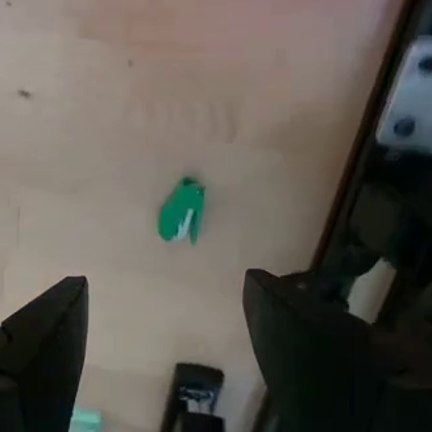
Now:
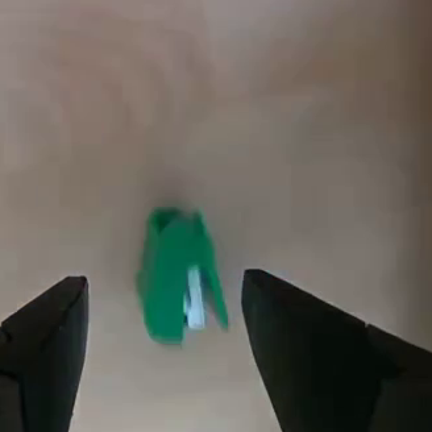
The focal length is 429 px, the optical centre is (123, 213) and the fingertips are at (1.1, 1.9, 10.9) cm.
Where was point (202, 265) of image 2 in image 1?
[195, 209]
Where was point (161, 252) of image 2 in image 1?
[179, 196]
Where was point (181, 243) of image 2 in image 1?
[190, 195]
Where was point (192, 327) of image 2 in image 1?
[179, 237]
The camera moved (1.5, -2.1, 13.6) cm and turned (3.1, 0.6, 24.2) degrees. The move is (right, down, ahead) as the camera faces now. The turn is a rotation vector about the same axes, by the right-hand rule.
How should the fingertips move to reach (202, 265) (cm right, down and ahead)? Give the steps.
Match in image 1: (195, 209)
Lens distortion: small
With the camera's turn undone = (195, 209) rotated by (-3.1, -0.6, -24.2) degrees = (187, 203)
Disparity in y = 203 − 265 = -62 px
Pixels from centre = 203 − 213 = -10 px
Depth = (focal length × move down − pixels from centre × move ahead) ÷ disparity = (429 × (-2.1) − (-10) × 13.6) ÷ (-62) = (-900.9 − (-136)) ÷ (-62) = -764.9 ÷ (-62) = 12.3 cm
Right of the camera = (x − centre x) × depth ÷ focal length = (202 − 123) × 12.3 ÷ 429 = 2.3 cm
Down from the camera = (y − centre y) × depth ÷ focal length = (265 − 213) × 12.3 ÷ 429 = 1.5 cm
Offset = (right, down, depth) − fingertips = (2.3, 1.5, 12.3) − (1.1, 1.9, 10.9) = (1.2, -0.4, 1.4) cm
Between the fingers? maybe
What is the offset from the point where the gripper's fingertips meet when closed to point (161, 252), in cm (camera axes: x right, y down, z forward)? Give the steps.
Match in image 1: (179, 196)
Lens distortion: small
With the camera's turn undone = (179, 196) rotated by (-3.1, -0.6, -24.2) degrees = (167, 198)
Disparity in y = 198 − 252 = -54 px
Pixels from centre = 198 − 213 = -15 px
Depth = (focal length × move down − pixels from centre × move ahead) ÷ disparity = (429 × (-2.1) − (-15) × 13.6) ÷ (-54) = (-900.9 − (-204)) ÷ (-54) = -696.9 ÷ (-54) = 12.9 cm
Right of the camera = (x − centre x) × depth ÷ focal length = (161 − 123) × 12.9 ÷ 429 = 1.1 cm
Down from the camera = (y − centre y) × depth ÷ focal length = (252 − 213) × 12.9 ÷ 429 = 1.2 cm
Offset = (right, down, depth) − fingertips = (1.1, 1.2, 12.9) − (1.1, 1.9, 10.9) = (0.0, -0.7, 2.0) cm
Between the fingers? no
